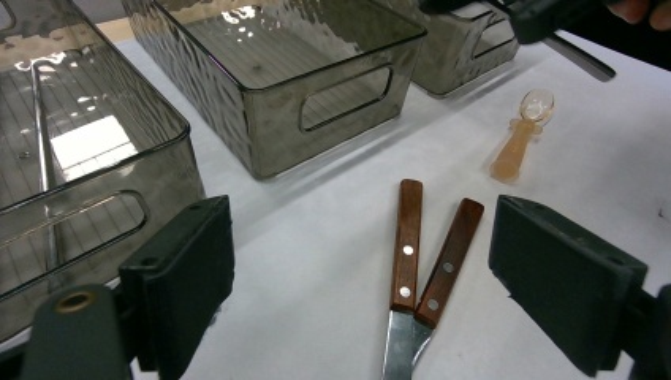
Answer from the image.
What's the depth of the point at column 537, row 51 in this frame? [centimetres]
41.9 cm
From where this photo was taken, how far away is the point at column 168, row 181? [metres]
0.171 m
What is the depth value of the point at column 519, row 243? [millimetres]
82 mm
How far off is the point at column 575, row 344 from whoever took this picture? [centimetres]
6.9 cm
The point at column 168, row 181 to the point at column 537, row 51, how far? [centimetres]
44.6 cm
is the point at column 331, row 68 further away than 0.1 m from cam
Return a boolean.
true
